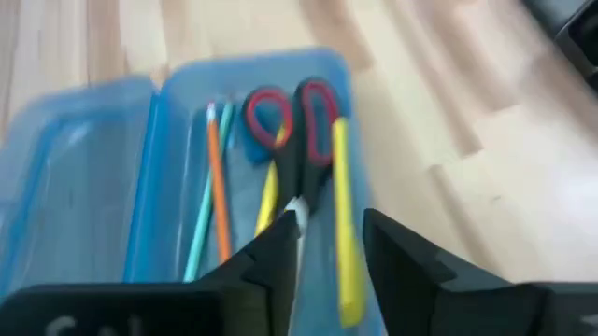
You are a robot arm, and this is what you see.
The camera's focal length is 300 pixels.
Suppose this photo were printed on window glass so it reads correctly from indoors. Seen from outdoors, is the green pencil @ 202,230 to the right or left of the yellow pencil @ 344,233?
Right.

From the camera's view, which side of the orange pencil @ 217,187 should you push, left or right, to slide it toward the yellow pencil @ 344,233?
Left.

If a tool sits on the left side of the green pencil @ 202,230 in the camera's view and pushes it sideways, will the green pencil @ 202,230 move away from the gripper?
No.

